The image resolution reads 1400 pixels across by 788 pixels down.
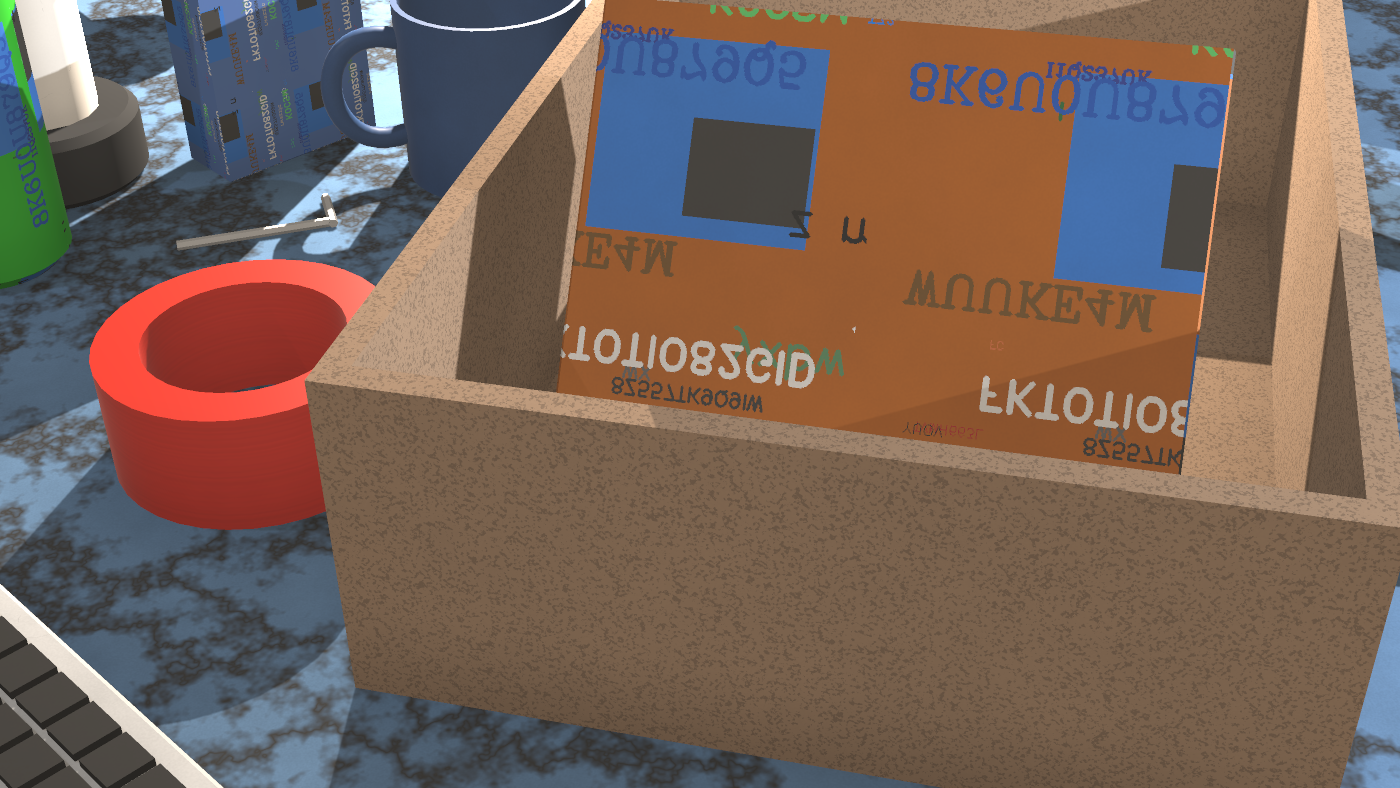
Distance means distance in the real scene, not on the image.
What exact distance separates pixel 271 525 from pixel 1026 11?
1.330ft

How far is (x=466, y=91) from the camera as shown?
0.81m

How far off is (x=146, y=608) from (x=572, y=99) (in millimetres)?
249

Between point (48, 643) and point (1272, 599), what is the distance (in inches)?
14.83

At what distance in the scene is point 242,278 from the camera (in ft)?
2.28

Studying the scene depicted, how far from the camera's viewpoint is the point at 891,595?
1.643 feet

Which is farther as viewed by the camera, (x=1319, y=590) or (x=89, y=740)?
(x=89, y=740)

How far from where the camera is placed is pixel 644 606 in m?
0.53

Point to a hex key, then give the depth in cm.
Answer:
(265,231), 81.8 cm

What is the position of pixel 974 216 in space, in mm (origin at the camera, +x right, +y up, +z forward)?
(87, 56, 564)

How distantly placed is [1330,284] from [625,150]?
0.23 m

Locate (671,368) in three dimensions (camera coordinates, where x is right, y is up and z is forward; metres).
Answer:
(-0.009, 0.008, 0.584)

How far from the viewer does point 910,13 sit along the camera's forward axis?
817mm

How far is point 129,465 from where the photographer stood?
646 millimetres

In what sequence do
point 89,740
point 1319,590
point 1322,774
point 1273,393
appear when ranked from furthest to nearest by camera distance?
point 1273,393, point 89,740, point 1322,774, point 1319,590

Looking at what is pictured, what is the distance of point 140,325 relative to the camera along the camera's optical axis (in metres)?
0.67

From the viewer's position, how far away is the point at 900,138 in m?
0.57

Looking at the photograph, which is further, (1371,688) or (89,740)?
(1371,688)
